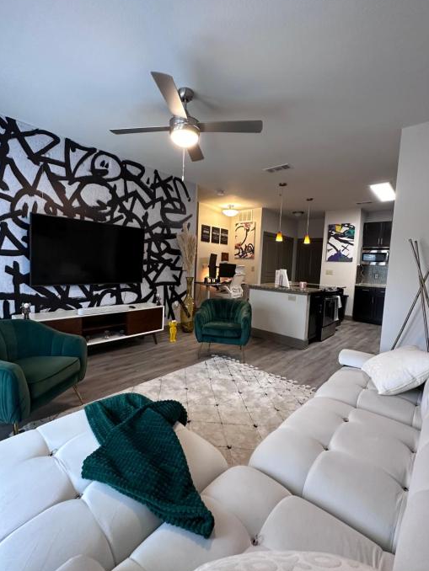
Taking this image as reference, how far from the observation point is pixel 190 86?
2.34 metres

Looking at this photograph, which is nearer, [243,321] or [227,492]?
[227,492]

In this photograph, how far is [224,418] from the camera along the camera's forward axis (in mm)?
2292

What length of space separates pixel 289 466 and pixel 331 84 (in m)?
2.74

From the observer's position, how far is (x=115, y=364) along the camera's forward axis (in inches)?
133

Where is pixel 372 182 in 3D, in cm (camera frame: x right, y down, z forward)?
(265, -174, 465)

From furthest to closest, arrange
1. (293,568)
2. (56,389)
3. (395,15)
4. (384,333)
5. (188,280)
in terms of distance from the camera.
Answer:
(188,280) > (384,333) > (56,389) > (395,15) > (293,568)

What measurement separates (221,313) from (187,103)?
2.60 m

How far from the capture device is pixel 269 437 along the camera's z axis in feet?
4.53

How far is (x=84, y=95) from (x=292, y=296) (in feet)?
11.9

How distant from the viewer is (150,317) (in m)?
4.17

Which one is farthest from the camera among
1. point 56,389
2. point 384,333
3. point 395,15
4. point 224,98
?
point 384,333

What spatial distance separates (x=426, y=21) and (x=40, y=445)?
10.4 ft

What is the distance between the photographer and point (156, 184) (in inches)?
181

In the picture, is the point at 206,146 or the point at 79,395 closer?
the point at 79,395

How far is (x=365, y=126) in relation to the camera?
2.90 metres

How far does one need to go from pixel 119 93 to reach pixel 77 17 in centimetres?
77

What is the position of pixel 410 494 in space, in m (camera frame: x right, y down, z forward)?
(0.66, 0.70, 0.94)

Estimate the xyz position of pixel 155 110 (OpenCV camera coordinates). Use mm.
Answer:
(-593, -1759, 2769)

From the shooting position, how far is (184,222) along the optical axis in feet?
16.7

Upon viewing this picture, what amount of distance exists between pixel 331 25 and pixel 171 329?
153 inches

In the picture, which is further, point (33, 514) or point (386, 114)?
point (386, 114)

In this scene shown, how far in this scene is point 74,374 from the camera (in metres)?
2.31
